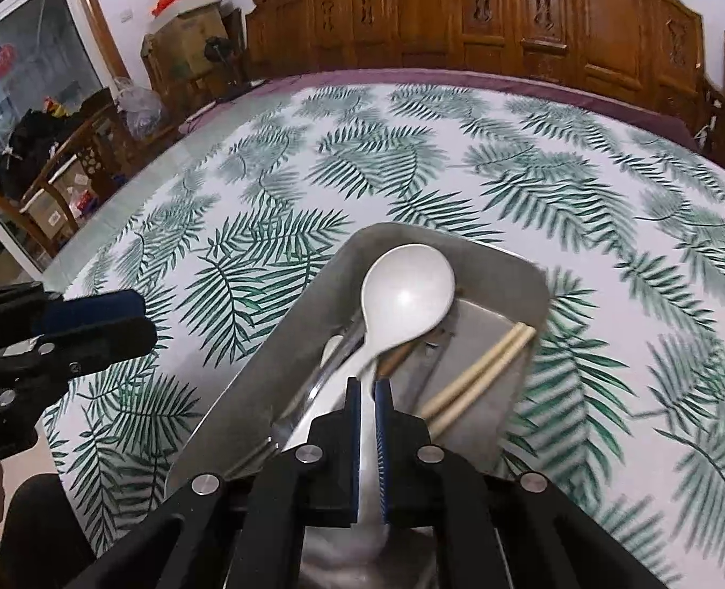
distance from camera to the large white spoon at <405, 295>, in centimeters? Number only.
19.6

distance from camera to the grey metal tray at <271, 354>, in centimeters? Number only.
16.9

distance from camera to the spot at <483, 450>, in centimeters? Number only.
15.4

